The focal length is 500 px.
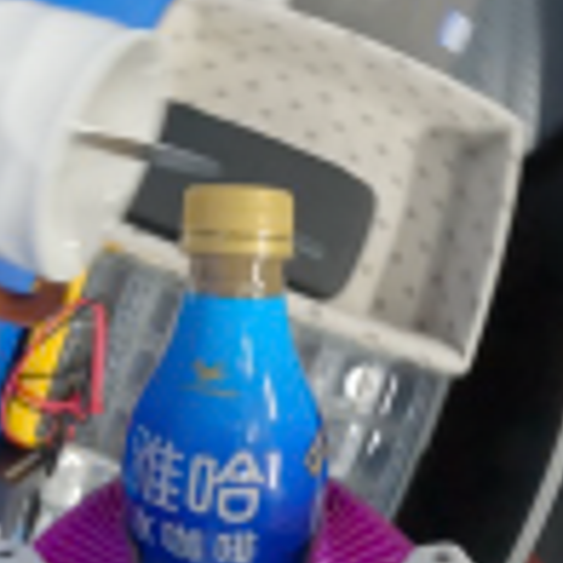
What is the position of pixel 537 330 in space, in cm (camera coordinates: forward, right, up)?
(46.4, 26.3, -5.0)

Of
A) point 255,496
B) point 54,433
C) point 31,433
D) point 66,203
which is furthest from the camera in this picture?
point 54,433

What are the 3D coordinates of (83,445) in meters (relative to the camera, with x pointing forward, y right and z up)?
(0.422, -0.180, -0.153)

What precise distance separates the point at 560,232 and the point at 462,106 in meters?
0.174

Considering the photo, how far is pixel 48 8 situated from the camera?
115mm

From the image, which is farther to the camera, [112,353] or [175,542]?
[112,353]

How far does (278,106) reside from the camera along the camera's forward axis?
47.6 cm

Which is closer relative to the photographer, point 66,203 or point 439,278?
point 66,203

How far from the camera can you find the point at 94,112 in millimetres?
161

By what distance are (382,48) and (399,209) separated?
0.155m

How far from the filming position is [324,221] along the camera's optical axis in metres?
0.391

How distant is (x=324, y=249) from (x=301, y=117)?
16.5cm

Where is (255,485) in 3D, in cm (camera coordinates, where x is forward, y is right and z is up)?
(10.0, -0.5, -4.3)

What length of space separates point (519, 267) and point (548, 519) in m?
0.350

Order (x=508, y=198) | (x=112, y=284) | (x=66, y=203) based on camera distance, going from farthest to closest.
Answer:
(x=112, y=284) > (x=508, y=198) > (x=66, y=203)

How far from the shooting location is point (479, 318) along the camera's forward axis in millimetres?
404

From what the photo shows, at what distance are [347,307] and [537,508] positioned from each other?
0.255 m

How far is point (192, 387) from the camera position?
103 mm

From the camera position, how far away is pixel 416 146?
1.609 feet

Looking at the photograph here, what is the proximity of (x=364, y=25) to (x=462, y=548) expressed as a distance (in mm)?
535

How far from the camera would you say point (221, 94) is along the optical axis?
0.471m

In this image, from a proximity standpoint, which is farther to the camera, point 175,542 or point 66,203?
point 66,203

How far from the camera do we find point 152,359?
1.484 ft
